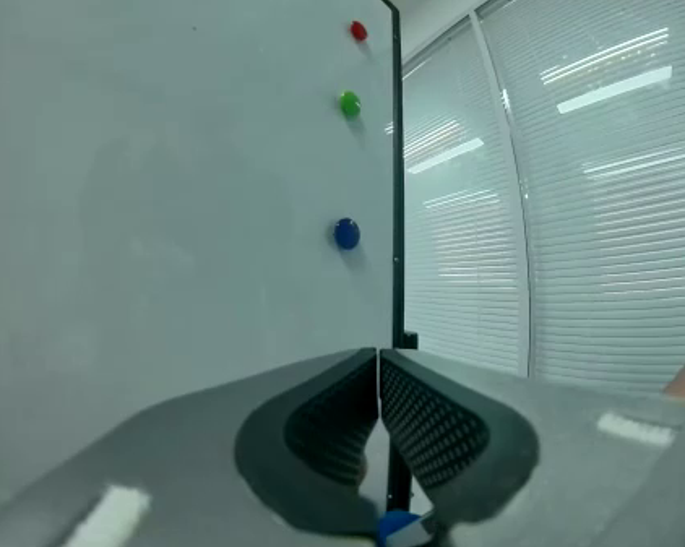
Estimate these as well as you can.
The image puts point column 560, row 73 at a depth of 41.1 cm.
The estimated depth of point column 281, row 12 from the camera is 15.1 cm.
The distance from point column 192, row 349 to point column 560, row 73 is 102.3 cm.
